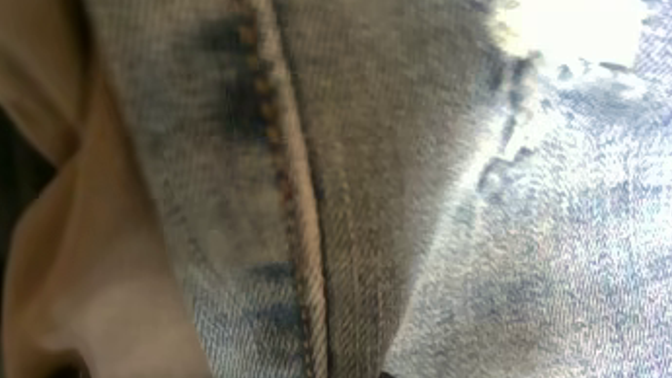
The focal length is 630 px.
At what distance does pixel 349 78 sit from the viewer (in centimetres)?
7.1

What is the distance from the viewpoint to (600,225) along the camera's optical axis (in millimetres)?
107

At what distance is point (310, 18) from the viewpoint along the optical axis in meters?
0.07

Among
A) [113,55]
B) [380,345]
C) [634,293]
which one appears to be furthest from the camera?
[634,293]

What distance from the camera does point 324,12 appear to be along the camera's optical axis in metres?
0.07

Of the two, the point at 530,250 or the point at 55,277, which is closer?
the point at 55,277

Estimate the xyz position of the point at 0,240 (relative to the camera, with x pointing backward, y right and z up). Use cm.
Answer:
(-10.1, -5.7, -0.9)

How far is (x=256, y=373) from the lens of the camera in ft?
0.28

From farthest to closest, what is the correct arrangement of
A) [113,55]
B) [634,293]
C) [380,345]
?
1. [634,293]
2. [380,345]
3. [113,55]

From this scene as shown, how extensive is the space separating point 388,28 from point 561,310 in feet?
0.21

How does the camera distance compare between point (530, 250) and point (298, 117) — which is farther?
point (530, 250)

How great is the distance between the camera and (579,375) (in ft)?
0.39

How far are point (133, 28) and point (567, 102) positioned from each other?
0.06m

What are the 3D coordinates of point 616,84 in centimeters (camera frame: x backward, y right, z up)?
(-8.9, 3.6, 1.4)

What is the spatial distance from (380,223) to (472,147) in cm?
1.7

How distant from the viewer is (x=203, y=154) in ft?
0.23

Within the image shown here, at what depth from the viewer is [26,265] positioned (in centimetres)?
7.9

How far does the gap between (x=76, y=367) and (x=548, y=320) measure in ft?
0.25

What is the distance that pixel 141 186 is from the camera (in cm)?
7.0

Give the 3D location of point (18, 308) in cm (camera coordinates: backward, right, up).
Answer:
(-8.0, -4.3, -1.6)

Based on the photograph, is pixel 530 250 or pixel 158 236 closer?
pixel 158 236
